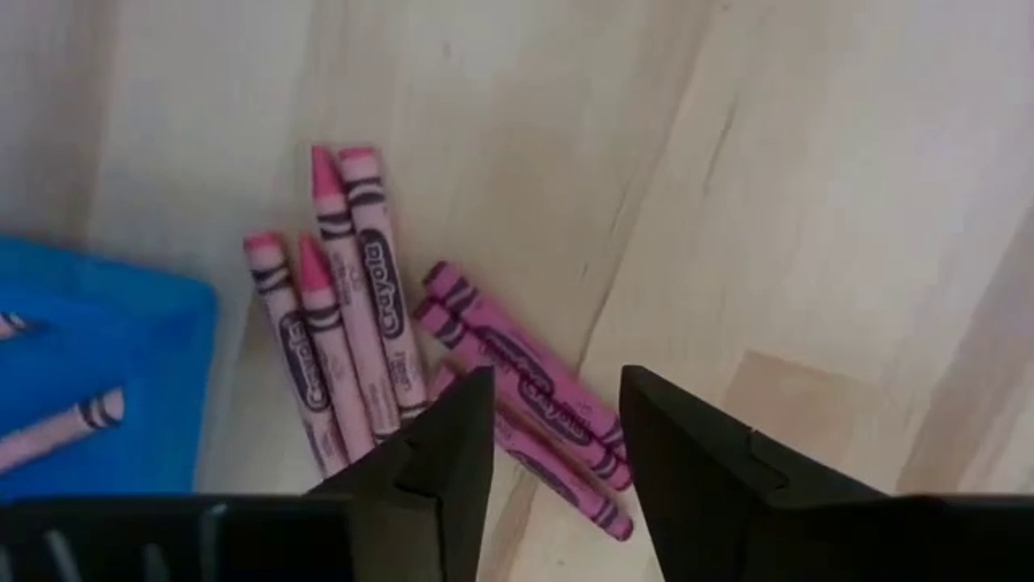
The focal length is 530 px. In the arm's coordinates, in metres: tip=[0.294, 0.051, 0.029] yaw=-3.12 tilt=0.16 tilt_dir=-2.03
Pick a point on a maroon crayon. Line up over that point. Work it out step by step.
Maroon crayon: pixel (519, 390)
Where the gripper would land: (542, 328)
Error right in the image ≈ -0.007 m
Error up in the image ≈ -0.016 m
Image right, in the arm's axes = (cos(yaw), sin(yaw)) = (cos(-3.12), sin(-3.12)) = (-1.000, -0.022)
Image up, in the arm's axes = (-sin(yaw), cos(yaw)) = (0.022, -1.000)
Move = error right × image right + error up × image up = -0.007 × (-1.000, -0.022) + (-0.016) × (0.022, -1.000) = (0.007, 0.016) m
New position = tip + move = (0.294, 0.051) + (0.007, 0.016) = (0.301, 0.067) m
Length of the move = √(0.007² + 0.016²) = 0.017 m
Already lined up (within 0.02 m)? 0.017 < 0.02, so yes
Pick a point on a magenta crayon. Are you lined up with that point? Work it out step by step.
Magenta crayon: pixel (328, 188)
Where the gripper would land: (542, 328)
Error right in the image ≈ -0.054 m
Error up in the image ≈ 0.038 m
Image right, in the arm's axes = (cos(yaw), sin(yaw)) = (cos(-3.12), sin(-3.12)) = (-1.000, -0.022)
Image up, in the arm's axes = (-sin(yaw), cos(yaw)) = (0.022, -1.000)
Move = error right × image right + error up × image up = -0.054 × (-1.000, -0.022) + 0.038 × (0.022, -1.000) = (0.055, -0.037) m
New position = tip + move = (0.294, 0.051) + (0.055, -0.037) = (0.349, 0.014) m
Length of the move = √(0.055² + (-0.037)²) = 0.066 m
Lined up (within 0.02 m)? 0.066 ≥ 0.02, so no
